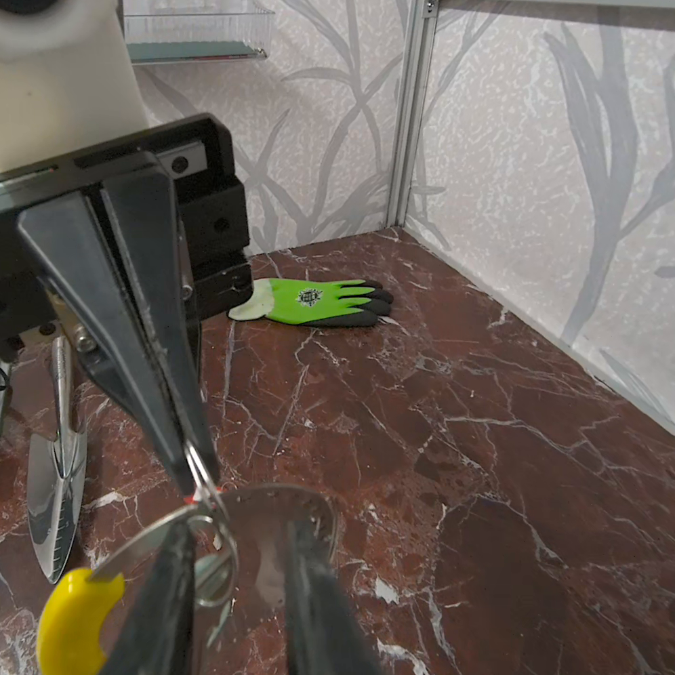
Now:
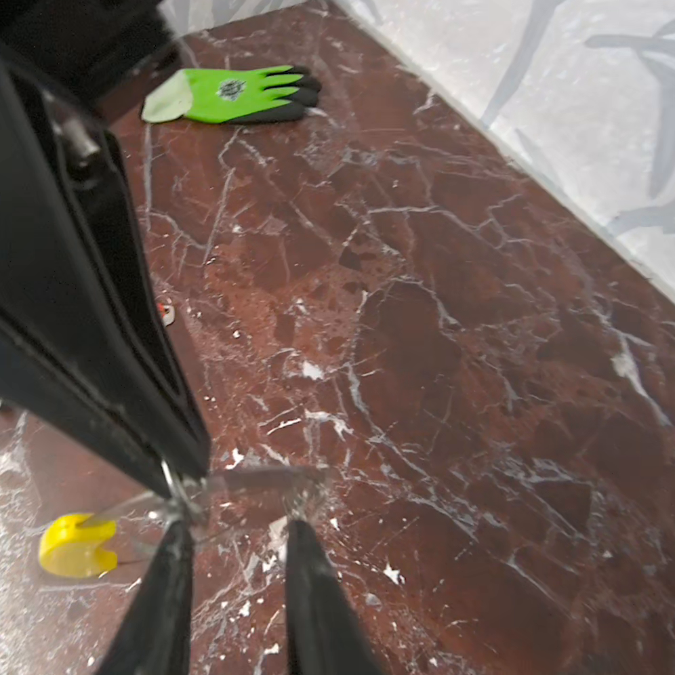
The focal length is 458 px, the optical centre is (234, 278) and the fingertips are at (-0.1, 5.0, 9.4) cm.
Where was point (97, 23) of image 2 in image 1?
[209, 239]
